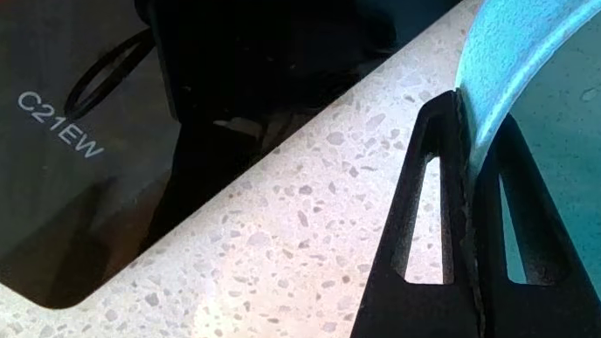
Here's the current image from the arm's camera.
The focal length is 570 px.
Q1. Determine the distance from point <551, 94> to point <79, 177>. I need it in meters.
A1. 0.126 m

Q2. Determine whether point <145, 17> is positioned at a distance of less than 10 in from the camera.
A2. yes

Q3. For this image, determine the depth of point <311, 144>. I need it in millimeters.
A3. 156 mm

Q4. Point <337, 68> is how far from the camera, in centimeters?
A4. 14.8 cm

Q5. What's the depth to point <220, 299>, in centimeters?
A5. 17.6 cm

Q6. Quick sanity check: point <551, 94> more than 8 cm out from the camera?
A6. yes

